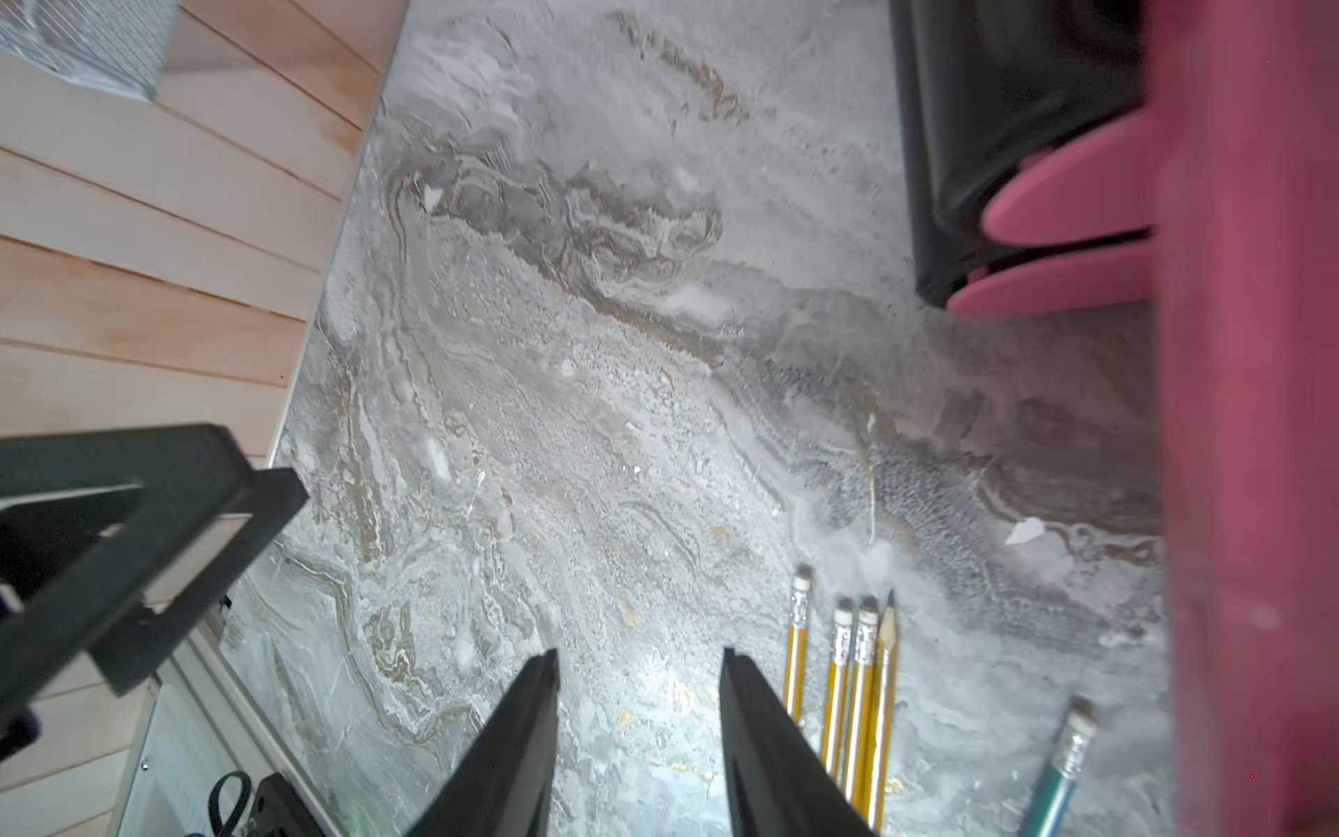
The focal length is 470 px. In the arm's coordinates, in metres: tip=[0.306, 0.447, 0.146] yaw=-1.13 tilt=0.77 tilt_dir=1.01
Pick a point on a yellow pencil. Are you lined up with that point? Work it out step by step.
Yellow pencil: pixel (834, 745)
Spot straight below the gripper: (645, 679)
Offset right in the picture ≈ 0.019 m
Offset up in the picture ≈ -0.058 m
Picture right, in the arm's axes = (cos(yaw), sin(yaw)) = (cos(-1.13), sin(-1.13)) = (0.427, -0.904)
Picture up, in the arm's axes = (-sin(yaw), cos(yaw)) = (0.904, 0.427)
Move = offset right * picture right + offset up * picture up = 0.019 * (0.427, -0.904) + (-0.058) * (0.904, 0.427) = (-0.044, -0.042) m
Goal = tip + move = (0.306, 0.447) + (-0.044, -0.042) = (0.262, 0.405) m
Distance to move = sqrt((-0.044)^2 + (-0.042)^2) = 0.061 m
Lined up (within 0.02 m)? 0.061 >= 0.02, so no
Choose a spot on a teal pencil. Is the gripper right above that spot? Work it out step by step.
Teal pencil: pixel (1057, 782)
Spot straight below the gripper: (645, 679)
Offset right in the picture ≈ 0.090 m
Offset up in the picture ≈ -0.055 m
Picture right, in the arm's axes = (cos(yaw), sin(yaw)) = (cos(-1.13), sin(-1.13)) = (0.427, -0.904)
Picture up, in the arm's axes = (-sin(yaw), cos(yaw)) = (0.904, 0.427)
Move = offset right * picture right + offset up * picture up = 0.090 * (0.427, -0.904) + (-0.055) * (0.904, 0.427) = (-0.011, -0.105) m
Goal = tip + move = (0.306, 0.447) + (-0.011, -0.105) = (0.295, 0.342) m
Distance to move = sqrt((-0.011)^2 + (-0.105)^2) = 0.106 m
Lined up (within 0.02 m)? 0.106 >= 0.02, so no
